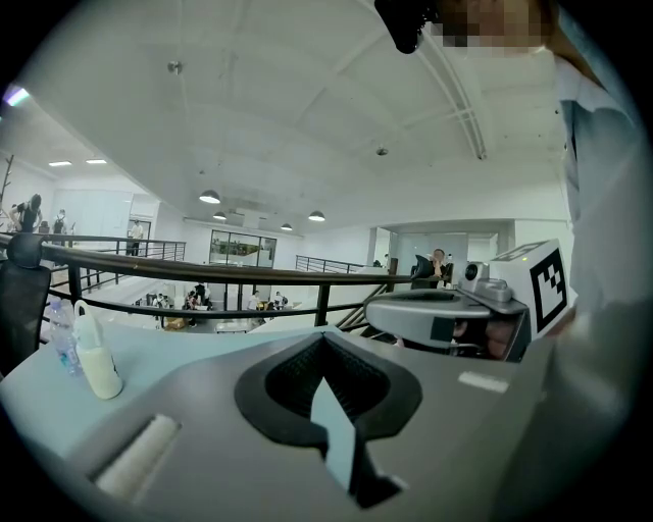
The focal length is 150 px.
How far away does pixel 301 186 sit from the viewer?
509.3 cm

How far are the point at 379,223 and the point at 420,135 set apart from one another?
2545mm

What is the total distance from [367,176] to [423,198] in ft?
5.892

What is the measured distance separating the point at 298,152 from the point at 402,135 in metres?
2.477

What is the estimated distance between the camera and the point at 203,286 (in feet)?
20.605

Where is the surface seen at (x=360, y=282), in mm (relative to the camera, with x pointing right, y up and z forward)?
(276, -178, 1061)

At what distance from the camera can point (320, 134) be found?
2809 millimetres

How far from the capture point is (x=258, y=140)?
296.3 centimetres

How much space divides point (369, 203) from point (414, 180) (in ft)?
4.965

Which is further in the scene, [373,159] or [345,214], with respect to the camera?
[345,214]

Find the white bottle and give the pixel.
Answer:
(97, 360)

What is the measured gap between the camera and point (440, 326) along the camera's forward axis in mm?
99

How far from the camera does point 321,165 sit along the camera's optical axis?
394.4cm

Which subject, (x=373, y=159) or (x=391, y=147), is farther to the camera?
(x=373, y=159)

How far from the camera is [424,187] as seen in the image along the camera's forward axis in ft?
10.367

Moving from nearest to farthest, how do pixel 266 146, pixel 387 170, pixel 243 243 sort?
1. pixel 266 146
2. pixel 387 170
3. pixel 243 243

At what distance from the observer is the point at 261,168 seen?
4.107 metres

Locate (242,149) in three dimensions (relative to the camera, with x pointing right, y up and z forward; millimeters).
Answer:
(-2049, 2812, 3203)
